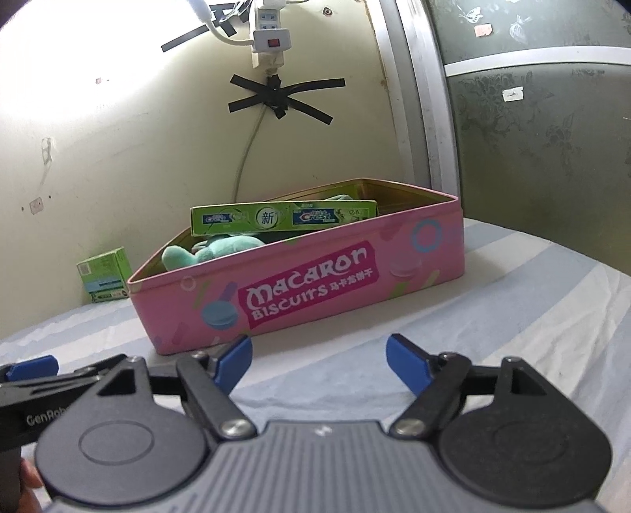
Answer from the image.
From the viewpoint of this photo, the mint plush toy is 0.25m away.
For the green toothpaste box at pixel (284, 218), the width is 0.03m.
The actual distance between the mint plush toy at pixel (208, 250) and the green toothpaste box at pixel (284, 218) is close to 0.08m.
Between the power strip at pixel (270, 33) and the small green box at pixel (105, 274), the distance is 0.47m.
